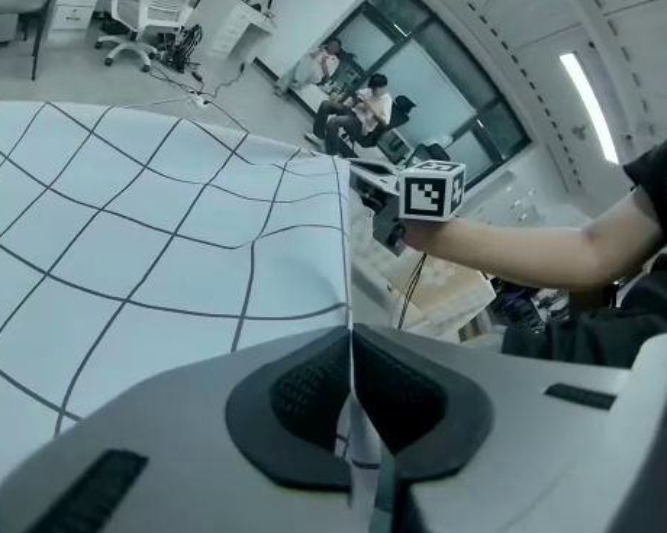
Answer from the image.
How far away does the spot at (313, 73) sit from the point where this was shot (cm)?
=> approx. 237.3 cm
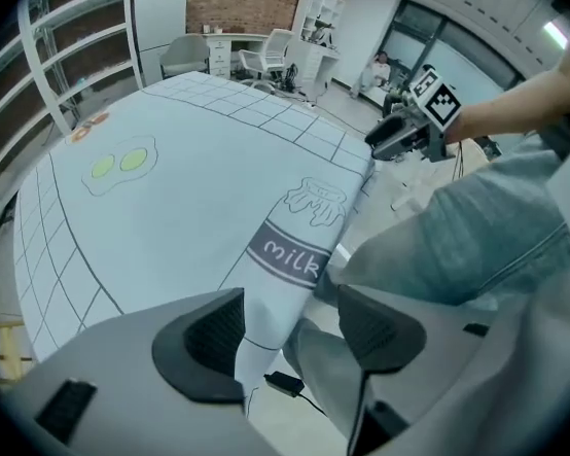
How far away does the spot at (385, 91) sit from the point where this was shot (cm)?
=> approx. 216.9 cm
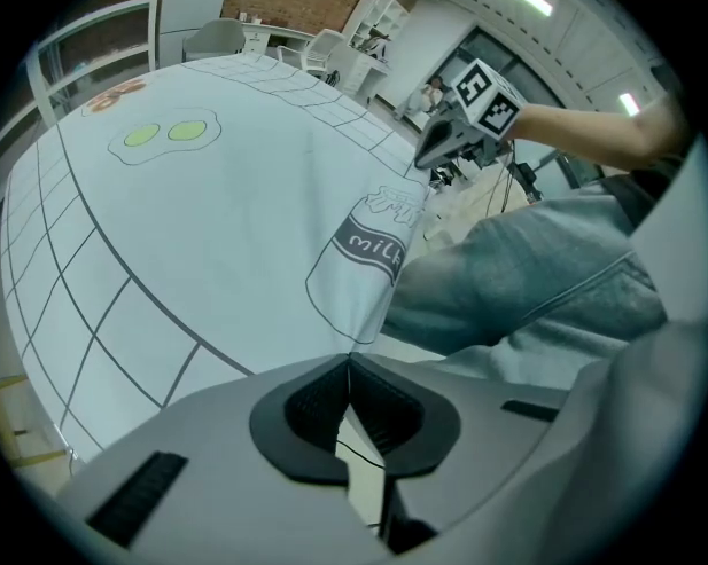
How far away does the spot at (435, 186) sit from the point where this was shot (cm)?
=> approx. 165.3 cm
